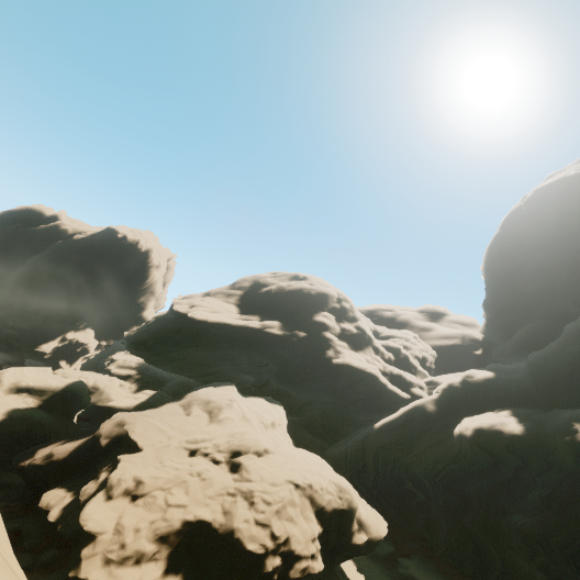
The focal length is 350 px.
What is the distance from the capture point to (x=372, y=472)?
114 feet

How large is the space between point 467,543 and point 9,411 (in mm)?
38281

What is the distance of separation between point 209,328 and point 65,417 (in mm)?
16228

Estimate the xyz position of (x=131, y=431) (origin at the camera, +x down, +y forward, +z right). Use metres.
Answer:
(8.45, 20.24, -9.50)

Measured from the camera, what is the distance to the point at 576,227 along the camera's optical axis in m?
49.5

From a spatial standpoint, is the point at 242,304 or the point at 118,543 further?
the point at 242,304

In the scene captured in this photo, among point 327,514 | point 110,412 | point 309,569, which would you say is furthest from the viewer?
point 110,412

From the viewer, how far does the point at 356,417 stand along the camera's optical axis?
45.3 metres

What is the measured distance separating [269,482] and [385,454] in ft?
66.4

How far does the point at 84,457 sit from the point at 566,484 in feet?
94.4

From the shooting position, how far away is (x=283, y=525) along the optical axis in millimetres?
16292

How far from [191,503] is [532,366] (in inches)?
1244

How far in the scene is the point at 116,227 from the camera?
63177 mm

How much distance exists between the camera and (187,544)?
1446cm

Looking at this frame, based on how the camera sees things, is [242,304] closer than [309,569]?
No

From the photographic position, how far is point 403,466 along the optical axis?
32070mm

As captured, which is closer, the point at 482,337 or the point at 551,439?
the point at 551,439

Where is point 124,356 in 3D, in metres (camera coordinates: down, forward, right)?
(11.94, 60.67, -29.50)

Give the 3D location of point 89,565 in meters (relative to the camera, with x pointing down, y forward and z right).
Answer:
(10.32, 12.48, -7.53)

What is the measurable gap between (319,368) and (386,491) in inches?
532

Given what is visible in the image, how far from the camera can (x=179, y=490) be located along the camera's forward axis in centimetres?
1625

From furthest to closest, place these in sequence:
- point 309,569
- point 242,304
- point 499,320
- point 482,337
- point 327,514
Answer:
1. point 482,337
2. point 499,320
3. point 242,304
4. point 327,514
5. point 309,569

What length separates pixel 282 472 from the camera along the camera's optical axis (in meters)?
18.8
